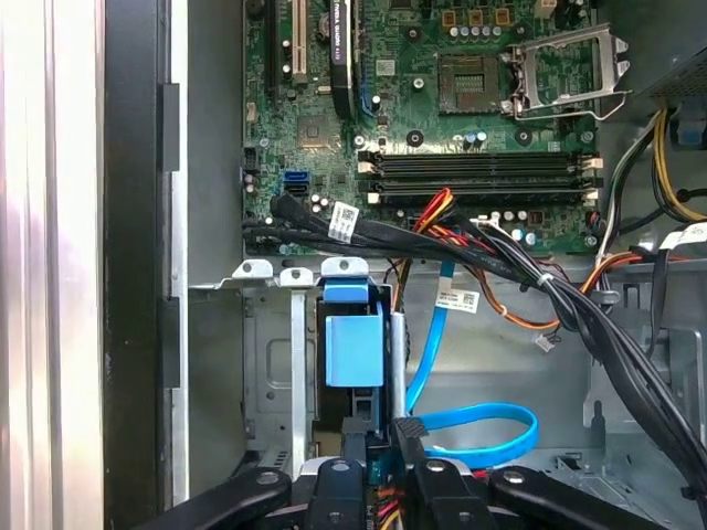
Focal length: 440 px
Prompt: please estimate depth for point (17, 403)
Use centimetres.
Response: 32.8 centimetres

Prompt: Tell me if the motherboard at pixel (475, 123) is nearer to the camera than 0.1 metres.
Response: no

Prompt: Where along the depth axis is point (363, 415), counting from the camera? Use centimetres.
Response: 16.5 centimetres

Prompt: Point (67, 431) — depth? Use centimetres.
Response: 32.6 centimetres

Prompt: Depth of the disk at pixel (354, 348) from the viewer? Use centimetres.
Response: 16.1 centimetres

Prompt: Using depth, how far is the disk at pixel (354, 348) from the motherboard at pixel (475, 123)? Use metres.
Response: 0.211 metres

